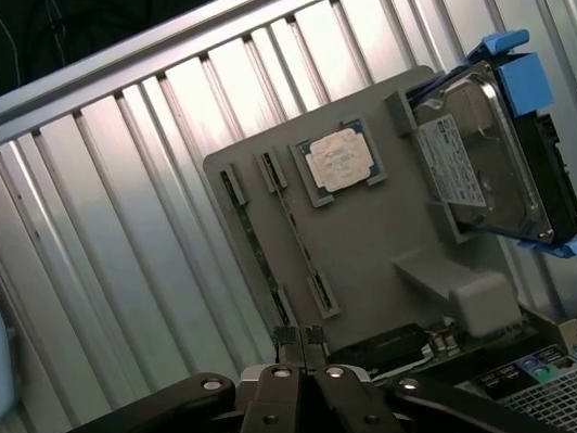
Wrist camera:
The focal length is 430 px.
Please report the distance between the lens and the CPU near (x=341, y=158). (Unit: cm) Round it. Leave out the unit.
34
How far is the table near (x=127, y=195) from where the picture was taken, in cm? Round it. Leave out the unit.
37
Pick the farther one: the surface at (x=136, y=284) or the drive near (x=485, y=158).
surface at (x=136, y=284)
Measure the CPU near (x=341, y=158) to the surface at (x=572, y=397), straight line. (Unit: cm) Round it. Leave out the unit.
24
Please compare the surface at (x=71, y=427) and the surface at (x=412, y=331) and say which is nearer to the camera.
surface at (x=412, y=331)
